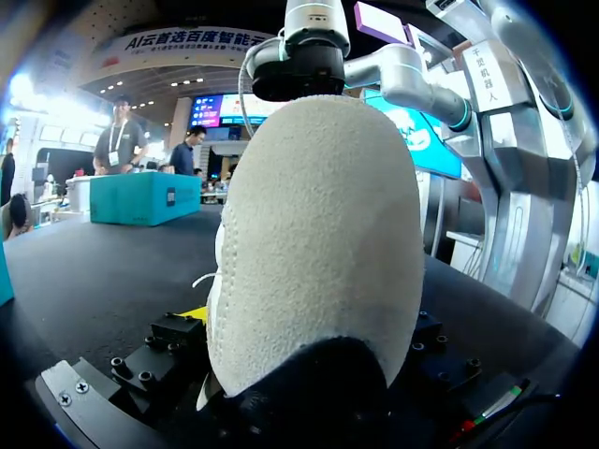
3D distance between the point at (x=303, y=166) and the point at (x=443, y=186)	210.6 cm.
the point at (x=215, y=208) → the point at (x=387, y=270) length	91.5 cm.
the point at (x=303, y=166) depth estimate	4.8 cm.
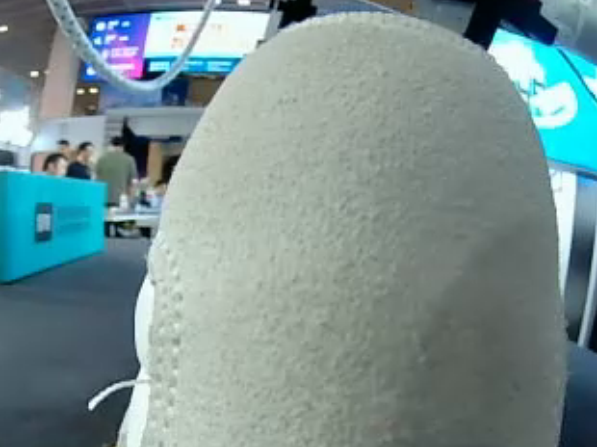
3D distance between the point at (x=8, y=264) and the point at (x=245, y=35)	673.4 cm.
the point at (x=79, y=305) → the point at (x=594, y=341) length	214.7 cm.
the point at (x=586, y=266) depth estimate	168.4 cm.
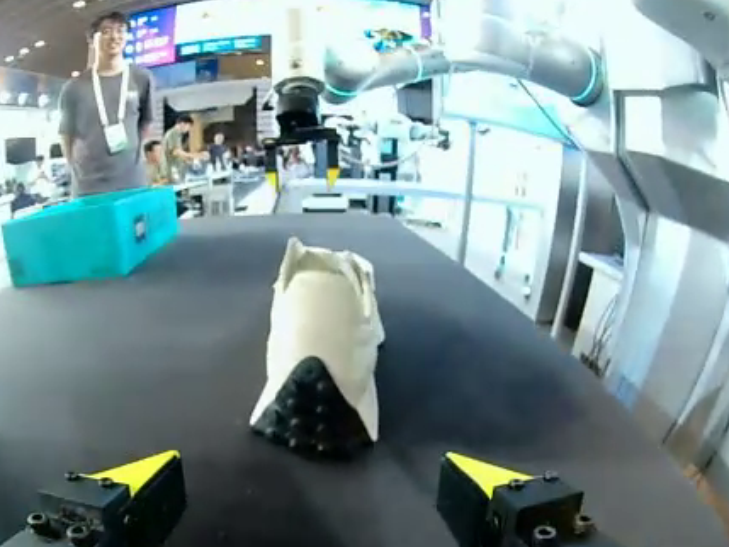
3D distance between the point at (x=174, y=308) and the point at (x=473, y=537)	46.1 cm.
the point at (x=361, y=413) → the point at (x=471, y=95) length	168.3 cm.
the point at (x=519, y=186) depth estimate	362.0 cm.
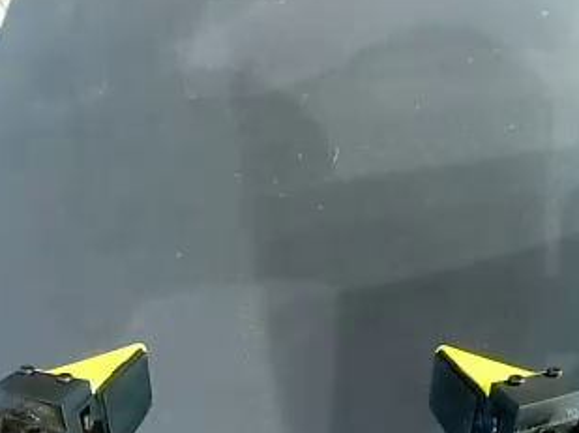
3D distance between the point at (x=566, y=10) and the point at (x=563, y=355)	33.8 cm.
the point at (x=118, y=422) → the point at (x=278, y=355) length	16.1 cm.
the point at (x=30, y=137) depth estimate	29.7 cm.
